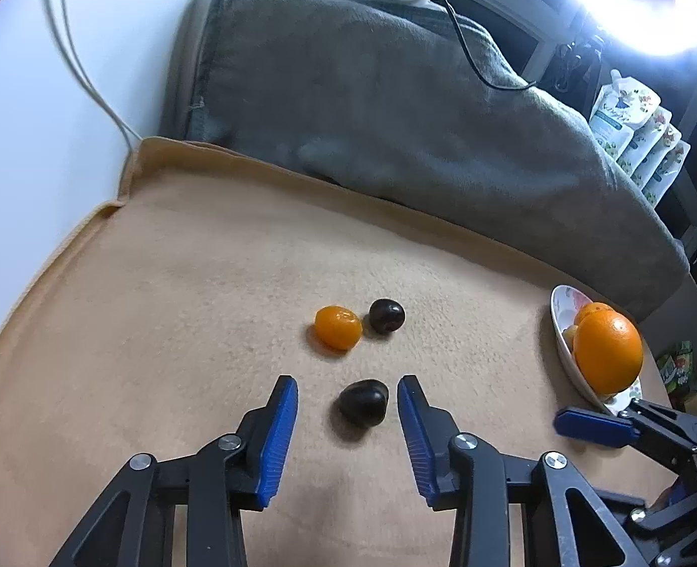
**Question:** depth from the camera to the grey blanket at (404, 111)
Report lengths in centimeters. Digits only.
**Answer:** 23.0

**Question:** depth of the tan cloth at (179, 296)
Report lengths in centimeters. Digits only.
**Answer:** 16.3

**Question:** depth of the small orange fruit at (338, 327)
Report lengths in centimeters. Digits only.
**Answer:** 17.1

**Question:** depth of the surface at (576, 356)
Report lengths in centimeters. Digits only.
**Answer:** 20.7

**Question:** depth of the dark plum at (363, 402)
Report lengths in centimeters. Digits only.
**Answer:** 14.0

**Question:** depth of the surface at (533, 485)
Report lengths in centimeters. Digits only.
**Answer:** 5.8

